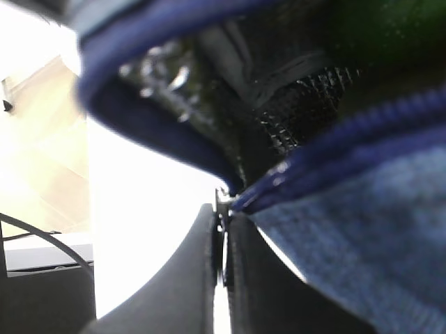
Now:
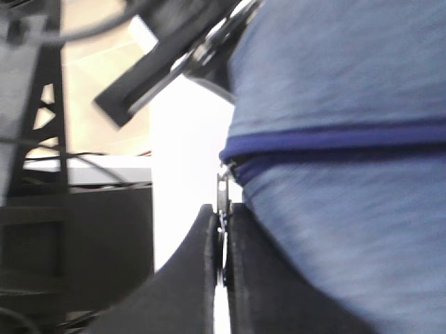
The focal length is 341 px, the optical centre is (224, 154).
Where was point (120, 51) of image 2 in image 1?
[73, 137]
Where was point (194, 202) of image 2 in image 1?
[138, 266]
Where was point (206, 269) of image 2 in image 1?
on the gripper
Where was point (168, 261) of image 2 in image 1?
on the gripper
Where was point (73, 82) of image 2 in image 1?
[20, 174]
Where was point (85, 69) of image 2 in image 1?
[34, 159]
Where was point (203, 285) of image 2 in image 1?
on the gripper
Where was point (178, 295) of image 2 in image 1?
on the gripper
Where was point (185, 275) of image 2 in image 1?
on the gripper
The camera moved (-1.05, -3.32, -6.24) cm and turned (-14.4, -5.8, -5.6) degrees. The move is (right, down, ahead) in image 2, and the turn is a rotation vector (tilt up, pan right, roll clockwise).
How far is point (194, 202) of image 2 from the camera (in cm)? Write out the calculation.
In image 1: (138, 266)
Lens distortion: small
Without the rotation = (138, 266) rotated by (14.4, 5.8, 5.6) degrees = (171, 169)
Shift in y = 169 − 202 = -33 px
Pixels from centre = 169 − 154 = 15 px
Depth = (focal length × move down − pixels from centre × move ahead) ÷ shift = (341 × (-3.32) − 15 × (-6.24)) ÷ (-33) = (-1132.12 − (-93.6)) ÷ (-33) = -1038.52 ÷ (-33) = 31.5 cm
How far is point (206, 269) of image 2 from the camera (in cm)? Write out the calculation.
In image 1: it moves with the camera, so can't triangulate
Estimated depth ≈ 7.8 cm
